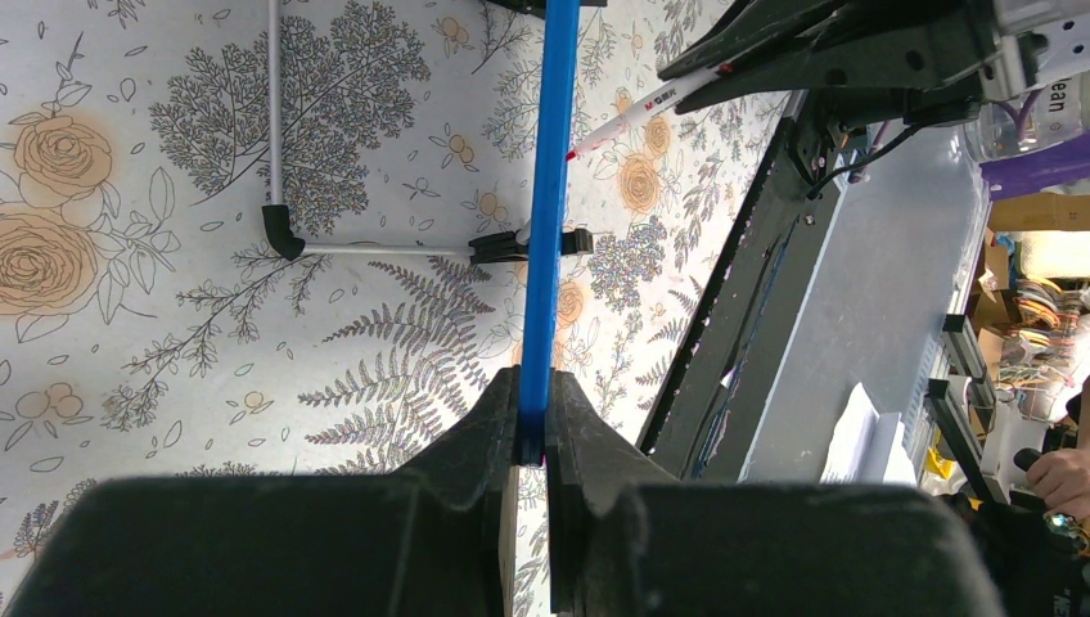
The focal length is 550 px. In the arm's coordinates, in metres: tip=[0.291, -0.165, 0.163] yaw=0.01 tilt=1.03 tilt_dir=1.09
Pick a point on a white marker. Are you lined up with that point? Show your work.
White marker: at (687, 84)
Where the gripper would land if lowered straight down: (350, 348)
Gap right in the image ≈ 0.113 m
Gap up in the image ≈ 0.121 m
Image right, in the arm's axes = (cos(yaw), sin(yaw)) = (cos(0.01), sin(0.01)) = (1.000, 0.010)
Image up, in the arm's axes = (-sin(yaw), cos(yaw)) = (-0.010, 1.000)
Move = gap right × image right + gap up × image up = 0.113 × (1.000, 0.010) + 0.121 × (-0.010, 1.000) = (0.112, 0.122) m
Target = tip + move = (0.291, -0.165) + (0.112, 0.122) = (0.403, -0.043) m
Distance to move = √(0.112² + 0.122²) = 0.166 m
Lined up (within 0.02 m)? 0.166 ≥ 0.02, so no
